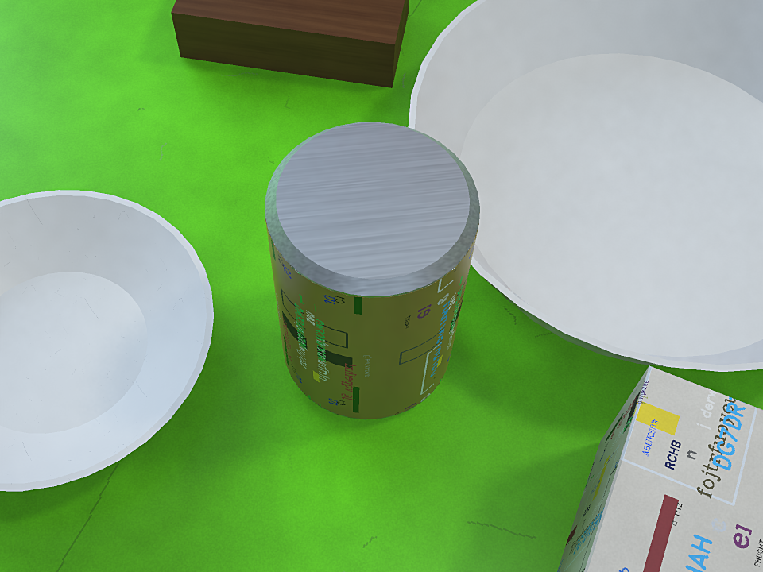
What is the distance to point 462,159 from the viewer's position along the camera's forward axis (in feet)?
1.483

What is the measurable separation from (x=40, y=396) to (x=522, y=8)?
0.302m

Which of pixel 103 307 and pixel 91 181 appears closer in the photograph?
pixel 103 307

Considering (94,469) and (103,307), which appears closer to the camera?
(94,469)

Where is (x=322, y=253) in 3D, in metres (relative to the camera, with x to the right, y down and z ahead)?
(-0.019, -0.010, 0.294)

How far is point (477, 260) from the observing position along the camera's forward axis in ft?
1.243

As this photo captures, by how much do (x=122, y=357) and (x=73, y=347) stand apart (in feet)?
0.072

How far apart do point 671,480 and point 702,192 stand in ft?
0.646

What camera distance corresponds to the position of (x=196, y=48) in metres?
0.479

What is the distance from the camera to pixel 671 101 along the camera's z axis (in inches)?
18.78

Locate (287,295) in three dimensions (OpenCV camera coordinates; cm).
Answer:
(-3.3, 0.4, 31.9)

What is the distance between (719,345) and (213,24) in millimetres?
293

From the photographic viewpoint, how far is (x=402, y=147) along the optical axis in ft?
1.043

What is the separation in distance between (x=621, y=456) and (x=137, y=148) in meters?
0.284

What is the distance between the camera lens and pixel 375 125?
0.323m

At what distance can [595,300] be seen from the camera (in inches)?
16.20

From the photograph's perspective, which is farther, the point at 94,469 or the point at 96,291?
the point at 96,291

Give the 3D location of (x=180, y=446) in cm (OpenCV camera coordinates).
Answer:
(-8.3, 6.7, 37.3)

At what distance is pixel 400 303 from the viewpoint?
29.7cm

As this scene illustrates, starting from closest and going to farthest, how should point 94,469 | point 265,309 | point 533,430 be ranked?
point 94,469 < point 533,430 < point 265,309

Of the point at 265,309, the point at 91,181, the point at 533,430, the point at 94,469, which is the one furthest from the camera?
the point at 91,181

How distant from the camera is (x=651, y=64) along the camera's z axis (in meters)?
0.490

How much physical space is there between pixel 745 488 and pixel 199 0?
0.347 metres
